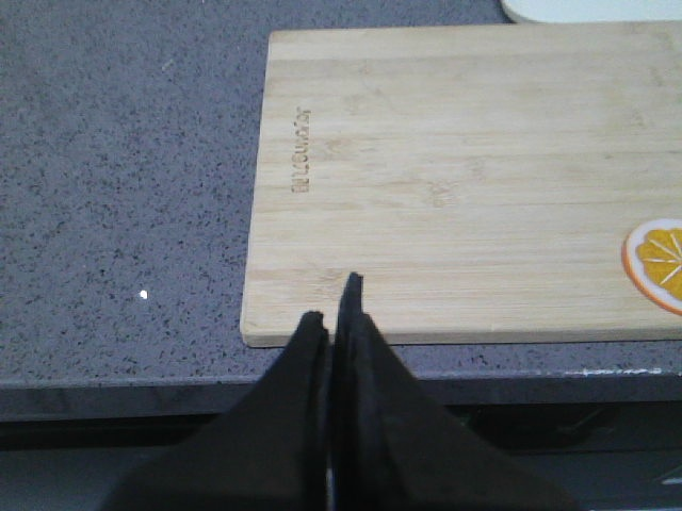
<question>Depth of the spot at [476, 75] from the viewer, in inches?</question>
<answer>13.9</answer>
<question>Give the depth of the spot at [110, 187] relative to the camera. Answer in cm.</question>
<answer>32.0</answer>
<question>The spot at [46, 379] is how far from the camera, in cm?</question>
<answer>24.8</answer>
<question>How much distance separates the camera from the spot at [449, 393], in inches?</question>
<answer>9.9</answer>
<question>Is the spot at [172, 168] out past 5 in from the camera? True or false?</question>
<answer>True</answer>
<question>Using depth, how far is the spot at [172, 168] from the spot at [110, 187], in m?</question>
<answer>0.038</answer>
